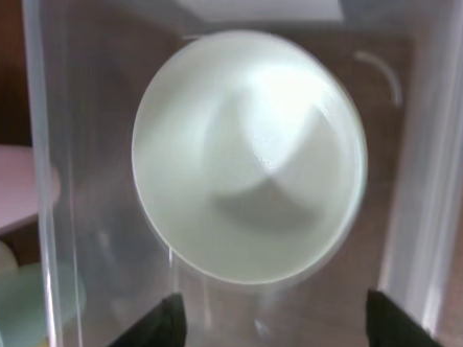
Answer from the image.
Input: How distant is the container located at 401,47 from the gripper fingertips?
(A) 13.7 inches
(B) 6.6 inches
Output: (B)
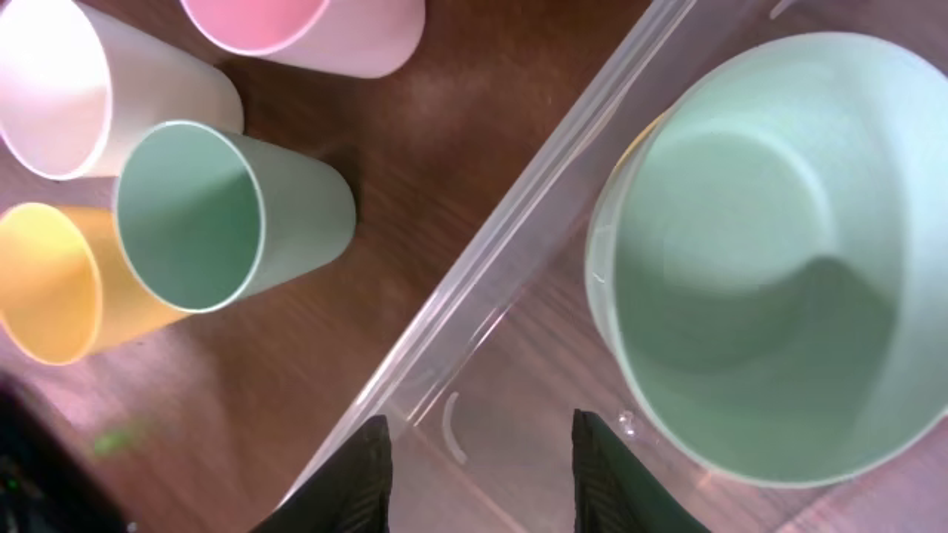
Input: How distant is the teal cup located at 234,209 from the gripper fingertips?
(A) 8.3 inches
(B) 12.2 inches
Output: (A)
